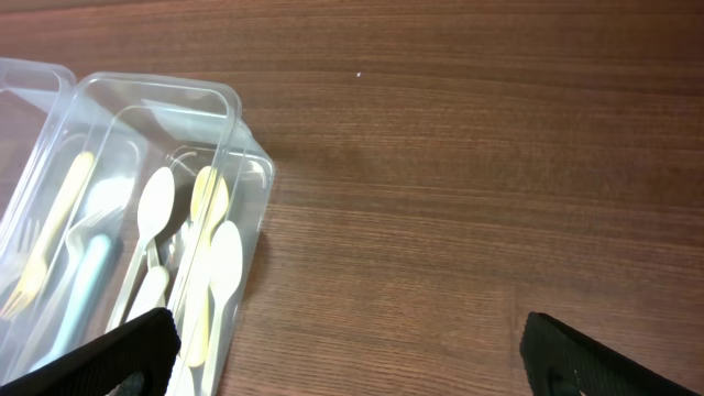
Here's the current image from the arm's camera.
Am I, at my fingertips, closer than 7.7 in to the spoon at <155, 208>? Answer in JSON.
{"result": false}
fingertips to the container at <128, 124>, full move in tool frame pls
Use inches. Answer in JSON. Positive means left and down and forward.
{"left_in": 7.2, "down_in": -0.2, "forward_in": 8.5}
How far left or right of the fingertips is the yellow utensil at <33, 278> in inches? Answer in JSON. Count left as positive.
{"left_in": 11.2}
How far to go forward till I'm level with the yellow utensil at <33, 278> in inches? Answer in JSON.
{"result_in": 7.2}
